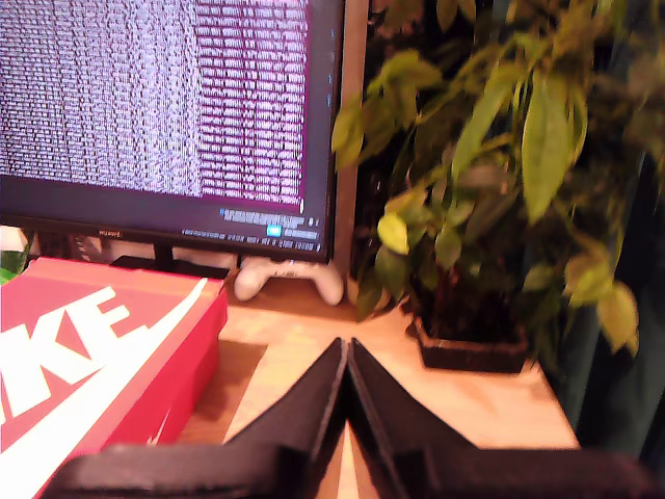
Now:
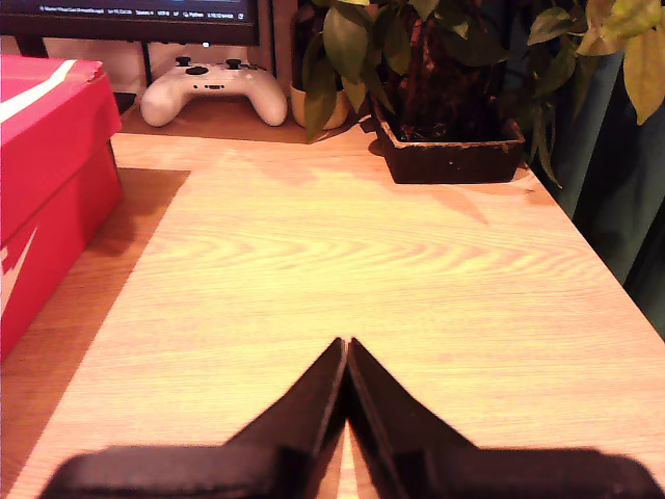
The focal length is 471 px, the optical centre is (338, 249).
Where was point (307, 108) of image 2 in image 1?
[359, 298]
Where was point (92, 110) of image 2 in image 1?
[214, 317]
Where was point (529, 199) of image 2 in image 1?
[532, 394]
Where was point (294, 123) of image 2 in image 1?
[348, 303]
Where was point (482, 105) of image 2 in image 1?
[498, 307]
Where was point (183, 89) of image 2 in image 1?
[267, 274]
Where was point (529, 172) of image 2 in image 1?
[536, 364]
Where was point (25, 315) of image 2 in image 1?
hidden
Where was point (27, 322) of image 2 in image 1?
hidden
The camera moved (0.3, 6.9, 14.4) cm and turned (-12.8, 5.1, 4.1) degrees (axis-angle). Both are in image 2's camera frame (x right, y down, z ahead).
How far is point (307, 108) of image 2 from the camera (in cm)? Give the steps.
Match in image 1: (359, 298)
Lens distortion: small
Corrected for the turn = (359, 298) rotated by (12.8, -5.1, -4.1) degrees = (317, 192)
Shift in y = 192 - 108 = 84 px
Pixels from centre = 192 - 249 = -57 px
Depth = (focal length · move down - pixels from centre · move ahead) / shift = (471 · 6.9 - (-57) · 14.4) / 84 = (3249.9 - (-820.8)) / 84 = 4070.7 / 84 = 48.5 cm
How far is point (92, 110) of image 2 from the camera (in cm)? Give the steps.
Match in image 1: (214, 317)
Lens distortion: small
Corrected for the turn = (214, 317) rotated by (12.8, -5.1, -4.1) degrees = (171, 222)
Shift in y = 222 - 110 = 112 px
Pixels from centre = 222 - 249 = -27 px
Depth = (focal length · move down - pixels from centre · move ahead) / shift = (471 · 6.9 - (-27) · 14.4) / 112 = (3249.9 - (-388.8)) / 112 = 3638.7 / 112 = 32.5 cm
